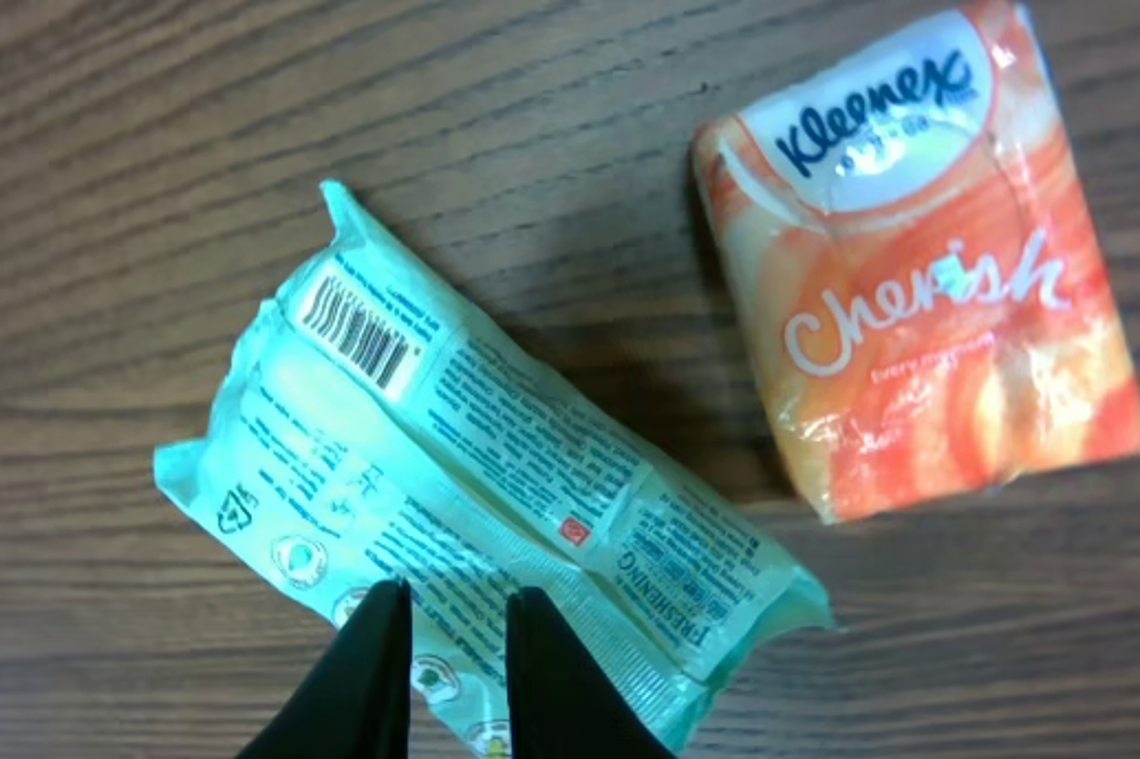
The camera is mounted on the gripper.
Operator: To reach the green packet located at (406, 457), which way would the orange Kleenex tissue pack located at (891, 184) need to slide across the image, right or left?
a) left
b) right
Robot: a
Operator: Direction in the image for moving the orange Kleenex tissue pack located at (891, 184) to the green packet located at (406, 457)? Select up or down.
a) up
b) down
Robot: b
